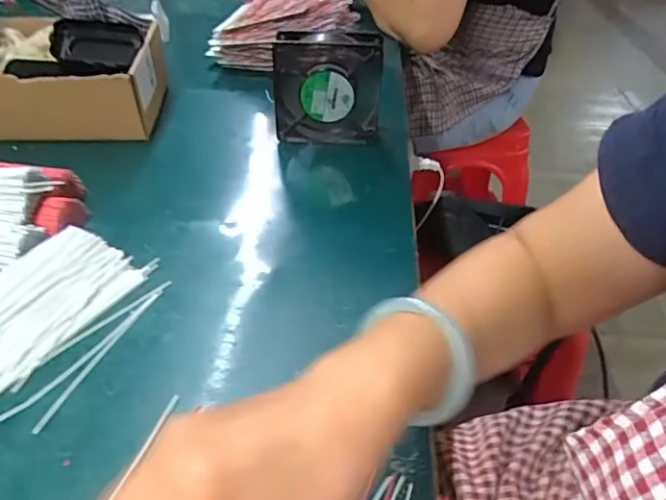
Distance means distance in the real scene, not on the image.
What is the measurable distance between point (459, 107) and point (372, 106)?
0.528m

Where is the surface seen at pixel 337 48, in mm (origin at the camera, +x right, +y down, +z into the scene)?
(5, -213, 571)

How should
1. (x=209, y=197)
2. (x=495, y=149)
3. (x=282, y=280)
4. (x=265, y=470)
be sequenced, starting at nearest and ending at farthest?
(x=265, y=470), (x=282, y=280), (x=209, y=197), (x=495, y=149)

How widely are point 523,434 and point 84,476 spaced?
1.050ft

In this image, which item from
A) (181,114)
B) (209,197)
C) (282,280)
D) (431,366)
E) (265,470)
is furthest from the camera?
(181,114)

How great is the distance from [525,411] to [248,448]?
1.025 feet

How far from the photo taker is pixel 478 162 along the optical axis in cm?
126.4

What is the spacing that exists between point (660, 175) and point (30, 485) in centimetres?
38.9

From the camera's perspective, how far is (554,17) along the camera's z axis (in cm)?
104.7

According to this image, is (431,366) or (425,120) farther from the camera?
(425,120)

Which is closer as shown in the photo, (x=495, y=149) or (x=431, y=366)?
(x=431, y=366)

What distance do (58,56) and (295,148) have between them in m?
0.309

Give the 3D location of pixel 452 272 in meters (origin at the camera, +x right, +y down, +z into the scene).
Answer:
(0.078, 0.015, 0.356)

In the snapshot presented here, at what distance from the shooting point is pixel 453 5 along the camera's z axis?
89.3 centimetres

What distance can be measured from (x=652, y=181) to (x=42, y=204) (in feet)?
1.568

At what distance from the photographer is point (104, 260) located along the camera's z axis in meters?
0.470

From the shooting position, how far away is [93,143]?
2.091ft

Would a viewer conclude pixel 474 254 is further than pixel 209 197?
No

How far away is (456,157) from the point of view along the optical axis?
1.215m

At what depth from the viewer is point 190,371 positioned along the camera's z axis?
0.389m

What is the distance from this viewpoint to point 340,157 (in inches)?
25.48

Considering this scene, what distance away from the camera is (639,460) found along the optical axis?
215mm

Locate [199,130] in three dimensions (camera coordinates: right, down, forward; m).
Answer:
(-0.173, -0.155, 0.696)
